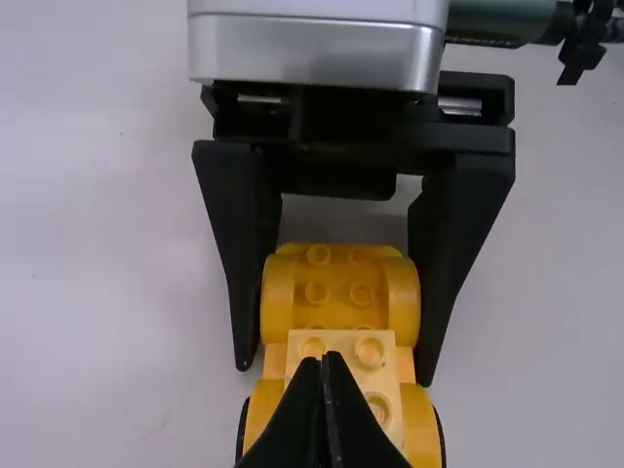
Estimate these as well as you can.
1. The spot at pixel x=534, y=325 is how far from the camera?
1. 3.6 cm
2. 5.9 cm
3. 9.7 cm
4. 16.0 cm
4
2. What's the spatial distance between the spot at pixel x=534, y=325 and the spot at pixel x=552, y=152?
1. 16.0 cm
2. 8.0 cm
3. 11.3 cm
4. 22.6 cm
3
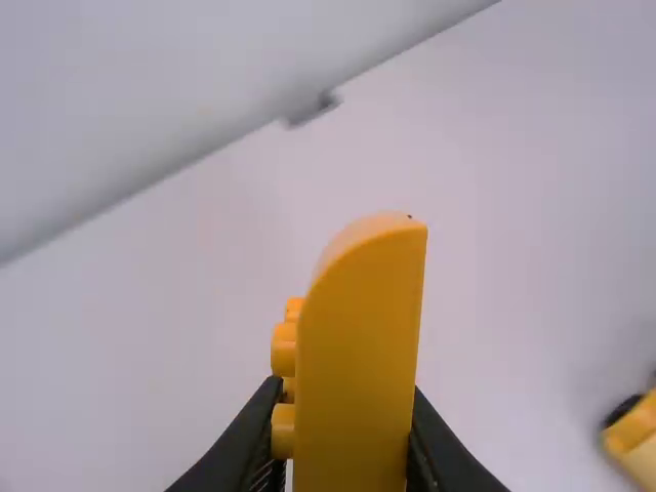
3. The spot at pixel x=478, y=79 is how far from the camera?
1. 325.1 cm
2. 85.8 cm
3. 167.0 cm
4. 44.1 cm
4
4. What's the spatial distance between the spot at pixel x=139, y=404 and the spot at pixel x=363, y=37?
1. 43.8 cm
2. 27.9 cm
1
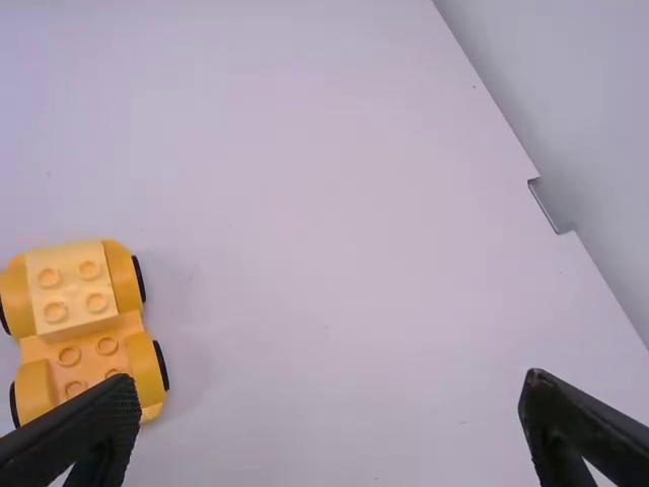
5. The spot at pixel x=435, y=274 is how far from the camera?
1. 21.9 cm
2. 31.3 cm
2
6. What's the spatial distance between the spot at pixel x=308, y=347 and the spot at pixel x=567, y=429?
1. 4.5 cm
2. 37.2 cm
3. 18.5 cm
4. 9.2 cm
3
